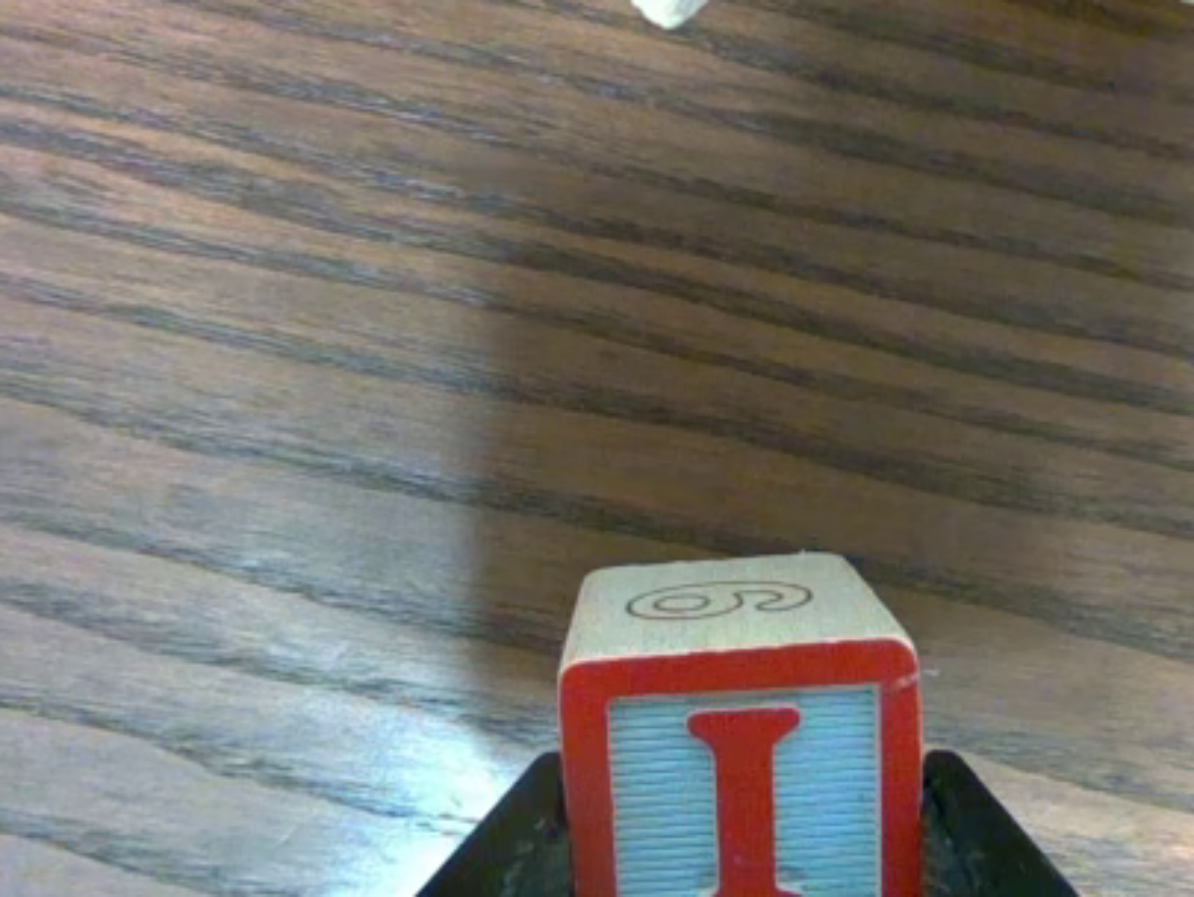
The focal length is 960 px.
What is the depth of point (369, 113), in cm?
9.7
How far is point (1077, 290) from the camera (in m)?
0.106
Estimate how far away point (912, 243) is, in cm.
10.4
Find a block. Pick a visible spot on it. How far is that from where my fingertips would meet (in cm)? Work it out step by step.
Where the fingertips would meet: pixel (720, 812), depth ≈ 9.5 cm
Block: pixel (738, 674), depth ≈ 7.7 cm
Forward = object depth − fingertip depth = 7.7 − 9.5 = -1.8 cm
Right of the fingertips ≈ 0.2 cm
Down from the fingertips ≈ -1.8 cm
Total distance = √(forward² + right² + down²) = √((-1.8)² + 0.2² + (-1.8)²) = 2.6 cm
